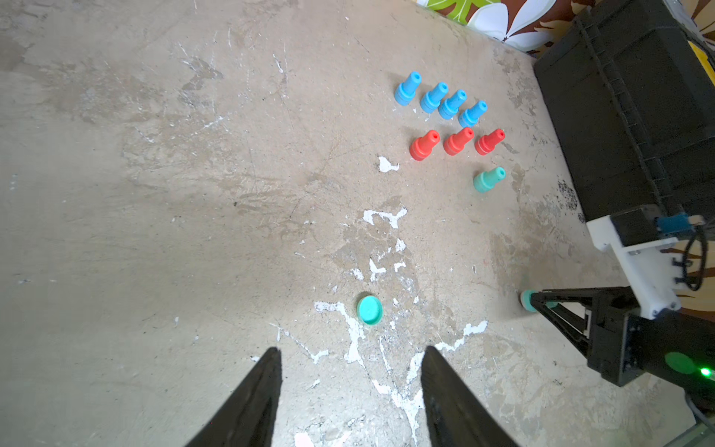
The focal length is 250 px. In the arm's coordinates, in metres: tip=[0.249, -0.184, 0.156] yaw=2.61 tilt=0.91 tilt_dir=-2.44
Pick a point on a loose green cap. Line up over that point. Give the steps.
Loose green cap: at (369, 309)
Going straight down, the gripper lands at: (290, 340)
Gap right in the image ≈ 0.076 m
Gap up in the image ≈ 0.024 m
Image right, in the arm's axes = (cos(yaw), sin(yaw)) = (cos(2.61), sin(2.61)) = (-0.862, 0.507)
Image up, in the arm's axes = (-sin(yaw), cos(yaw)) = (-0.507, -0.862)
Move = gap right × image right + gap up × image up = 0.076 × (-0.862, 0.507) + 0.024 × (-0.507, -0.862) = (-0.078, 0.018) m
Goal = tip + move = (0.249, -0.184) + (-0.078, 0.018) = (0.171, -0.166) m
Distance to move = √((-0.078)² + 0.018²) = 0.080 m
Lined up before moving (within 0.02 m)? 0.080 ≥ 0.02, so no
